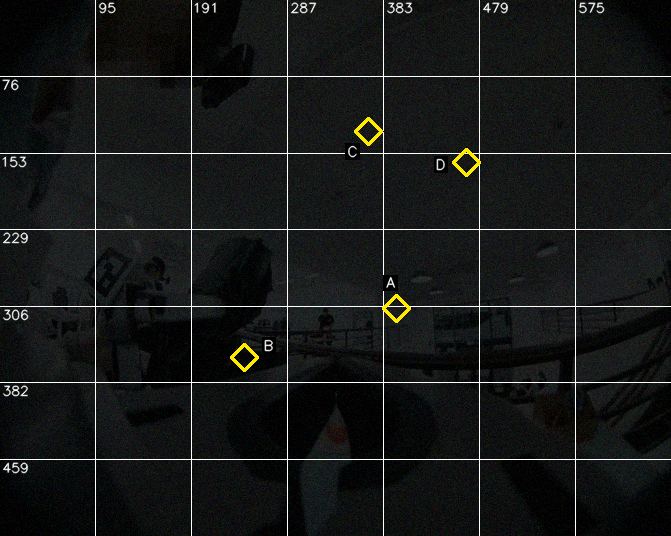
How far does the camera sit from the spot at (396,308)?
6.57 m
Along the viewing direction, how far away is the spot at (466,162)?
2.36 m
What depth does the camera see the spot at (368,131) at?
2.17 m
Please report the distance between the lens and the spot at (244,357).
0.59 m
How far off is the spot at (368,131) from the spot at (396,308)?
6.03 m
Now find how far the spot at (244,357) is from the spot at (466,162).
3.90 m
